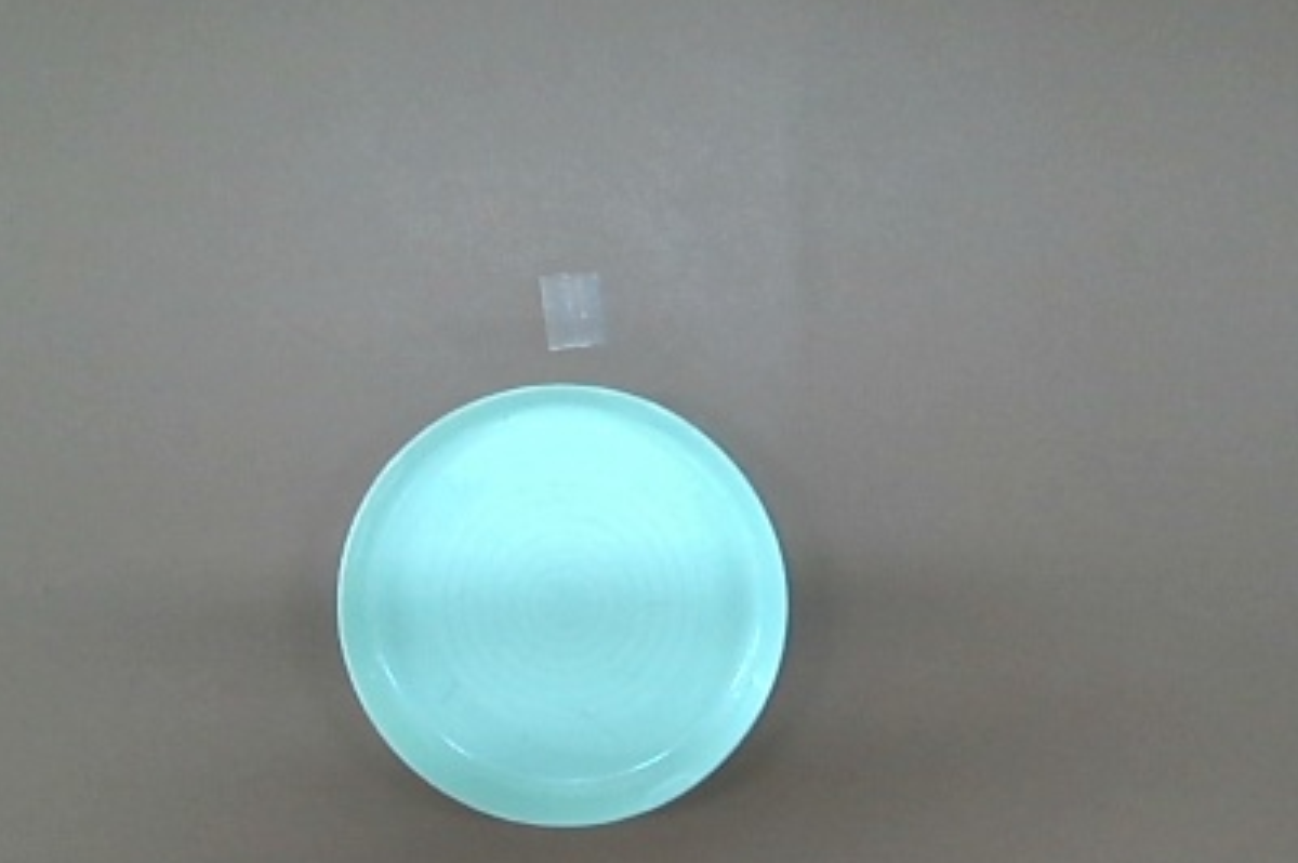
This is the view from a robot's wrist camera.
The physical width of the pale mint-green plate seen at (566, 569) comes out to 18.4cm.
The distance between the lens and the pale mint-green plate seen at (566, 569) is 52.8cm.
